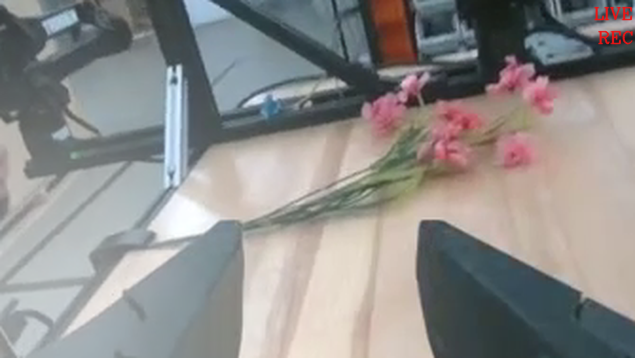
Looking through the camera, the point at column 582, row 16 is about 211.1 centimeters away.
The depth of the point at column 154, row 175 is 71.4 centimeters.
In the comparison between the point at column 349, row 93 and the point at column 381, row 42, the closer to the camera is the point at column 349, row 93.
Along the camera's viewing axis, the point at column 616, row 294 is 34.9 centimeters out.
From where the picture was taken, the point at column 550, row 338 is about 6.6 centimeters away.
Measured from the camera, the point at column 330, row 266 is 44.3 centimeters away.
